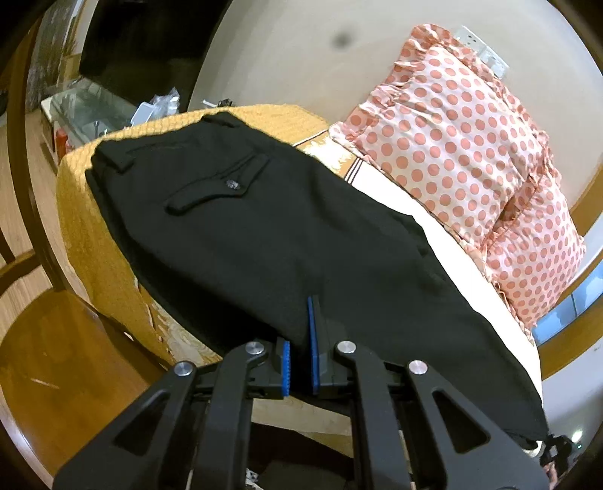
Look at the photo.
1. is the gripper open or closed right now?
it's partly open, with a narrow gap between the two fingers.
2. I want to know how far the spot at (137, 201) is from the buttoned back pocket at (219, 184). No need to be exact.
63 mm
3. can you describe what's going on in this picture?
a two-fingered gripper with blue on its tips is reaching toward a black garment, which looks like a pair of trousers, spread out on a bed. there are pillows with pinkish-orange polka dots and ruffled edges by the wall. a wooden chair is on the left, with part of a dark screen behind it.
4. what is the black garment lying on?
it's lying on a bed with a yellow and white cover.
